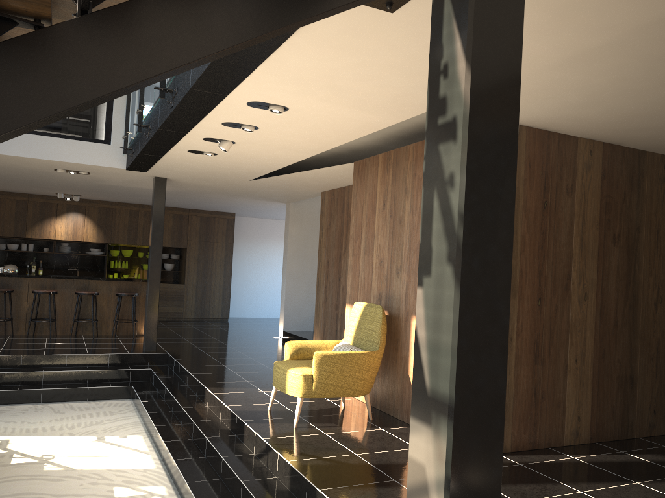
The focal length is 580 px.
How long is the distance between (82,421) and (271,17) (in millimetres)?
6102

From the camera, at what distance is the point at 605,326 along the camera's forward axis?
5179mm

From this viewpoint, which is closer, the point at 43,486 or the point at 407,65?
the point at 407,65

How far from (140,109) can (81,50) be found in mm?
4542

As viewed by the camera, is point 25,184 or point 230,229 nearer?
point 25,184

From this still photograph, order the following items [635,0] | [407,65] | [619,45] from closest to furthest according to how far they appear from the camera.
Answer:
[635,0], [619,45], [407,65]

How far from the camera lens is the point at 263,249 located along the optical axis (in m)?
15.6

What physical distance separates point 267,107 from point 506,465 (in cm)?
335

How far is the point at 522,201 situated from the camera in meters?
4.75

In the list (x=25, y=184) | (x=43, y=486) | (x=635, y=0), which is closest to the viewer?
(x=635, y=0)

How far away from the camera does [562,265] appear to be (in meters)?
4.95

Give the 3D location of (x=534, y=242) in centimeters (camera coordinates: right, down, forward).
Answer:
(169, -12, 481)

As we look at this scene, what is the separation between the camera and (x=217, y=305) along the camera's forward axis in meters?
14.2

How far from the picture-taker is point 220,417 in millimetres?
5888

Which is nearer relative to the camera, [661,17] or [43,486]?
[661,17]

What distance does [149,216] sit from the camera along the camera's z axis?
44.3ft

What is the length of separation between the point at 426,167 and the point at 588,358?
4.23 m

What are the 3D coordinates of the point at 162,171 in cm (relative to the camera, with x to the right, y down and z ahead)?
(-246, -123, 830)

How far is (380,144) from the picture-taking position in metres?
7.22

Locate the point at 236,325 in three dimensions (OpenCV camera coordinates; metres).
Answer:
(-2.24, 1.59, 13.38)

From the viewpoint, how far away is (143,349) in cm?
882

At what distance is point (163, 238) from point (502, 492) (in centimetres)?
1126

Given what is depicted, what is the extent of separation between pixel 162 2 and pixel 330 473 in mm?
3171
